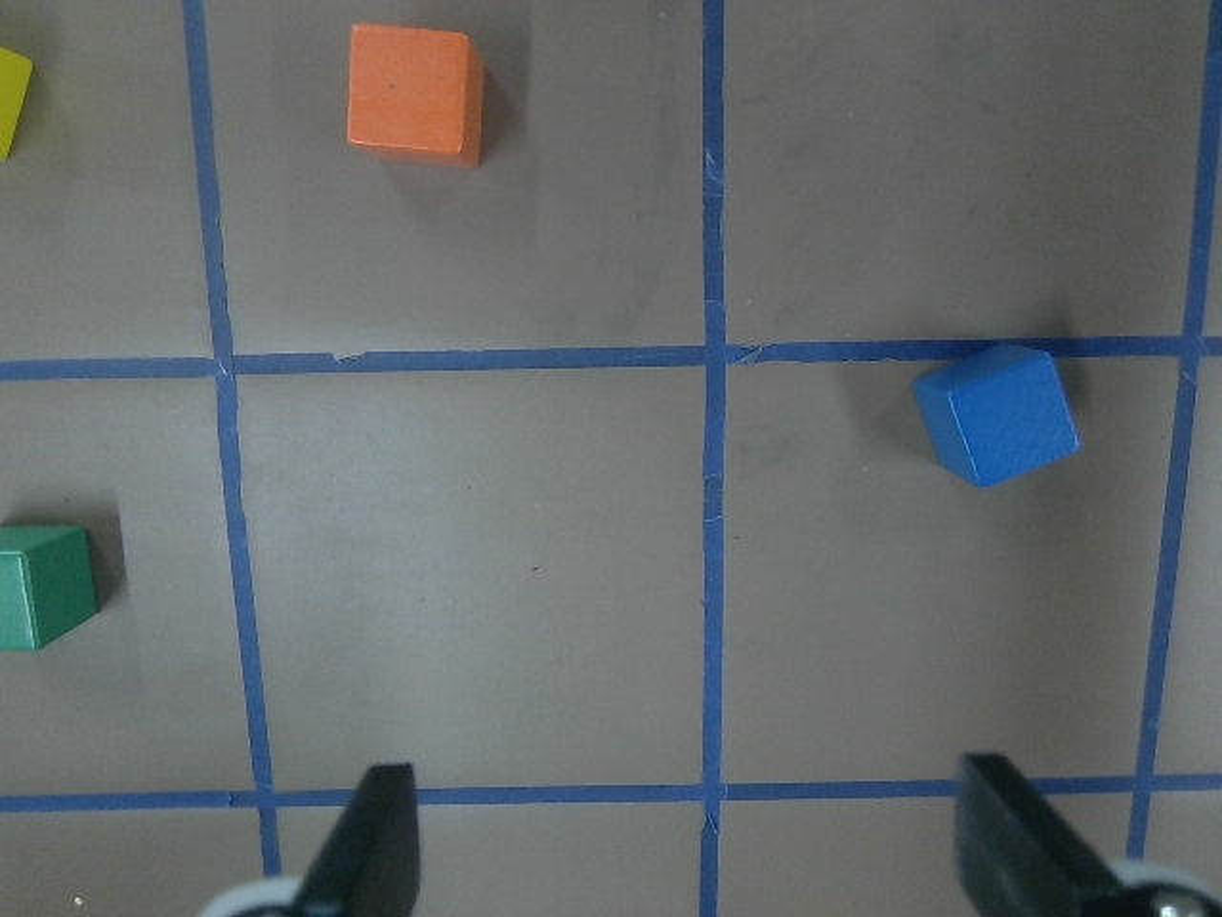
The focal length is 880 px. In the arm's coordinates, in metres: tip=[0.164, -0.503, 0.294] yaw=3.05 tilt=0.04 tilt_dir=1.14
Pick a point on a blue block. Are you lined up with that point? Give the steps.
Blue block: at (999, 421)
Where the gripper would land: (647, 499)
Gap right in the image ≈ 0.157 m
Gap up in the image ≈ 0.043 m
Image right, in the arm's axes = (cos(yaw), sin(yaw)) = (cos(3.05), sin(3.05)) = (-0.996, 0.091)
Image up, in the arm's axes = (-sin(yaw), cos(yaw)) = (-0.091, -0.996)
Move = gap right × image right + gap up × image up = 0.157 × (-0.996, 0.091) + 0.043 × (-0.091, -0.996) = (-0.160, -0.029) m
New position = tip + move = (0.164, -0.503) + (-0.160, -0.029) = (0.004, -0.532) m
Distance to move = √((-0.160)² + (-0.029)²) = 0.163 m
Lined up (within 0.02 m)? 0.163 ≥ 0.02, so no
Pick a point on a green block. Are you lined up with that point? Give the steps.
Green block: at (48, 597)
Where the gripper would land: (647, 499)
Gap right in the image ≈ -0.291 m
Gap up in the image ≈ -0.038 m
Image right, in the arm's axes = (cos(yaw), sin(yaw)) = (cos(3.05), sin(3.05)) = (-0.996, 0.091)
Image up, in the arm's axes = (-sin(yaw), cos(yaw)) = (-0.091, -0.996)
Move = gap right × image right + gap up × image up = -0.291 × (-0.996, 0.091) + (-0.038) × (-0.091, -0.996) = (0.293, 0.011) m
New position = tip + move = (0.164, -0.503) + (0.293, 0.011) = (0.457, -0.492) m
Distance to move = √(0.293² + 0.011²) = 0.293 m
Lined up (within 0.02 m)? 0.293 ≥ 0.02, so no
